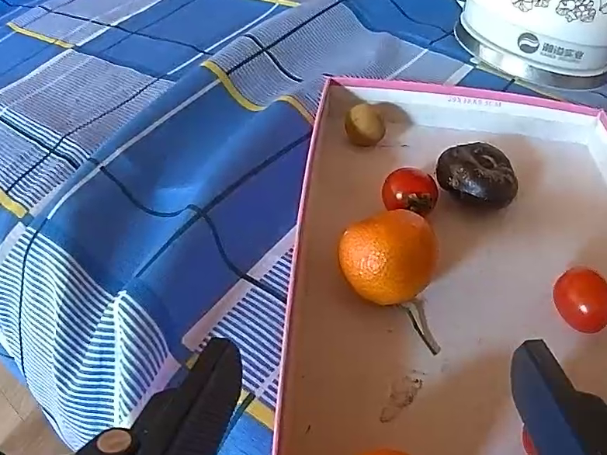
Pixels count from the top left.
Pushing the large orange at column 389, row 253 to the blue checked cloth at column 96, row 127 moves it, in depth from the camera, farther
The blue checked cloth at column 96, row 127 is the target; the vertical direction the large orange at column 389, row 253 needs to travel in the image is up.
To place the large orange at column 389, row 253 at the blue checked cloth at column 96, row 127, the robot would have to move it horizontally to the left in the image.
